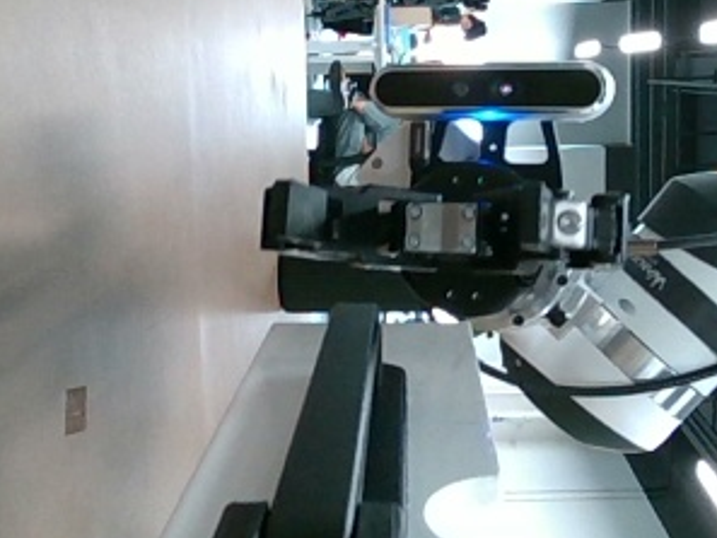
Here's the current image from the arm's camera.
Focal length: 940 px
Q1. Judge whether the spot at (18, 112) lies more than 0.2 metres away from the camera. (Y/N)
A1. Y.

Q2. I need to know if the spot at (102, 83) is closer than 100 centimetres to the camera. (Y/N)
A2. Y.

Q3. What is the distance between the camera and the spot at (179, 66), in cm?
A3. 70.4

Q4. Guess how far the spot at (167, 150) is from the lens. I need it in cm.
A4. 67.3

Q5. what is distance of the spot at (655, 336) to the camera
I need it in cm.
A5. 50.6

